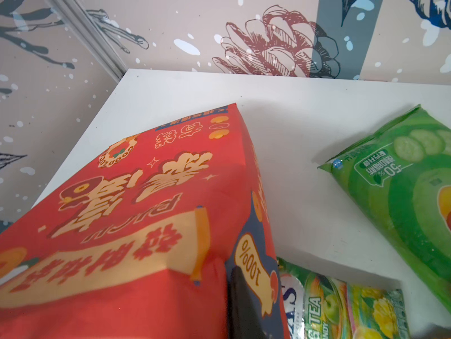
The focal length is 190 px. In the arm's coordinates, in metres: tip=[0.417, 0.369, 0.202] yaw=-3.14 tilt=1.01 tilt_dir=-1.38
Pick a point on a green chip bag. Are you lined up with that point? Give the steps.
Green chip bag: at (428, 191)
Going straight down, the gripper lands at: (227, 276)
Offset right in the picture ≈ 0.189 m
Offset up in the picture ≈ 0.078 m
Picture right, in the arm's axes = (cos(yaw), sin(yaw)) = (cos(-3.14), sin(-3.14)) = (-1.000, -0.002)
Picture up, in the arm's axes = (-sin(yaw), cos(yaw)) = (0.002, -1.000)
Move = offset right * picture right + offset up * picture up = 0.189 * (-1.000, -0.002) + 0.078 * (0.002, -1.000) = (-0.189, -0.078) m
New position = tip + move = (0.417, 0.369) + (-0.189, -0.078) = (0.228, 0.291) m
Distance to move = sqrt((-0.189)^2 + (-0.078)^2) = 0.204 m
Lined up (within 0.02 m)? 0.204 >= 0.02, so no
